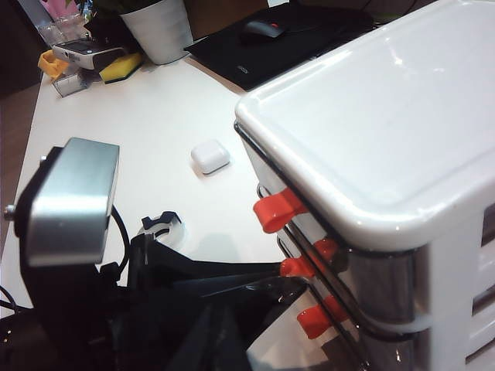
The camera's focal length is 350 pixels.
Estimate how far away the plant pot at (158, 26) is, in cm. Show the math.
Real size: about 13.2 cm
Edge pixels: (138, 41), (188, 23)
Size in the image = sqrt((188 - 138)^2 + (41 - 23)^2) = 53 px
Distance from the camera = focal length * real size / size in the image = 350 * 13.2 / 53 = 87.2 cm
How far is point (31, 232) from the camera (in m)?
0.113
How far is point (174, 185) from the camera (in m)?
0.450
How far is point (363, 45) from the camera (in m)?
0.196
